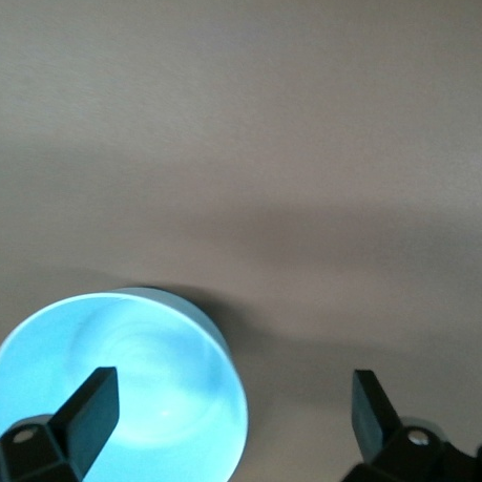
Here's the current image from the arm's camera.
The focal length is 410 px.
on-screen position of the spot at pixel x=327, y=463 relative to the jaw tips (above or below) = below
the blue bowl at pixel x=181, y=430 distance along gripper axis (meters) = 0.057
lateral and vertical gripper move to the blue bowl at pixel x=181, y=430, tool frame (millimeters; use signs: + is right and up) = [-36, -58]
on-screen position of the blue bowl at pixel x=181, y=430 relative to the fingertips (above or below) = below
